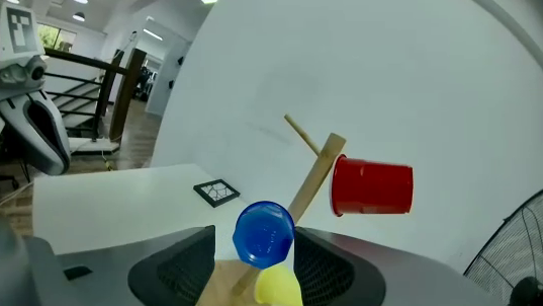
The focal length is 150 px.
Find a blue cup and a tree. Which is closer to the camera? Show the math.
Blue cup: at (265, 232), depth ≈ 9.0 cm
Tree: at (322, 165), depth ≈ 17.2 cm
Comparison: 9.0 < 17.2
Closer to the camera: blue cup
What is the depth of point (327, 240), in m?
0.070
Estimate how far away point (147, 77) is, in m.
3.997
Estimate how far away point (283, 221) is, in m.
0.094
